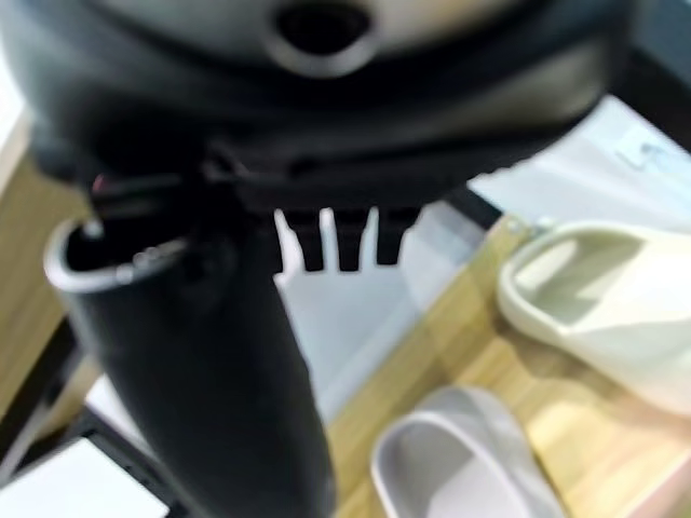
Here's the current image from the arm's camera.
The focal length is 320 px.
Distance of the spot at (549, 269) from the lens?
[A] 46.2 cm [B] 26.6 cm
[B] 26.6 cm
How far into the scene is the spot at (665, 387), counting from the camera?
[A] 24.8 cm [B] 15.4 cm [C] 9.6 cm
[B] 15.4 cm
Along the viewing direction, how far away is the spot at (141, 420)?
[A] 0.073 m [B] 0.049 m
[A] 0.073 m
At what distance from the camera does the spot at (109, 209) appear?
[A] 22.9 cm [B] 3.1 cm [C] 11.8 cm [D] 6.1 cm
[D] 6.1 cm
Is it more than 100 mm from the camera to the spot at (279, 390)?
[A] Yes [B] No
[B] No
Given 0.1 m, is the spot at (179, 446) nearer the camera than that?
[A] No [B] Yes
[B] Yes
